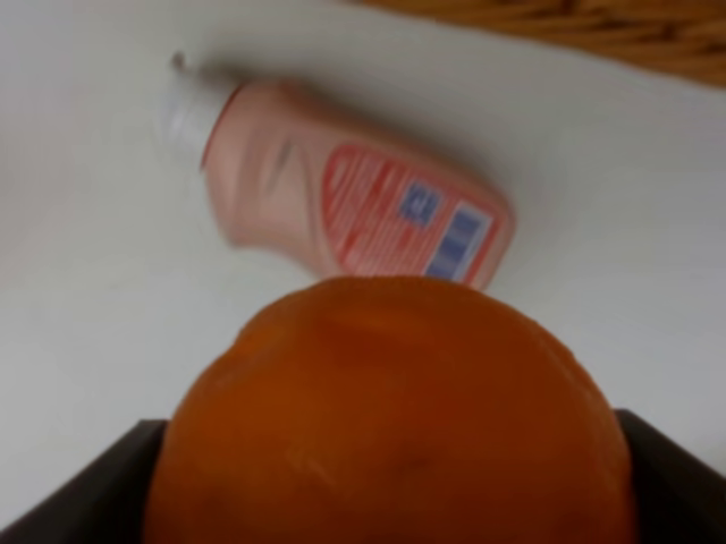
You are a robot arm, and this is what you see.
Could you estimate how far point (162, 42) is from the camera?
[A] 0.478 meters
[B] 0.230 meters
B
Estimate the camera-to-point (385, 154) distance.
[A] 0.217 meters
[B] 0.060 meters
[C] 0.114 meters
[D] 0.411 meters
A
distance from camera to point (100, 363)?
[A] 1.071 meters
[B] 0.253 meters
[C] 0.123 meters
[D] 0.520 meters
B
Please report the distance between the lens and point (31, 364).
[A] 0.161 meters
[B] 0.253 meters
B
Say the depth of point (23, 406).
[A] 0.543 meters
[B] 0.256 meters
B
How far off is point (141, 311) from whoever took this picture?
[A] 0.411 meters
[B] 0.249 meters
B
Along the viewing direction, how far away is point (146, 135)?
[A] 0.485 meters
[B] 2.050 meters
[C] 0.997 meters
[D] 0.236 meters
D
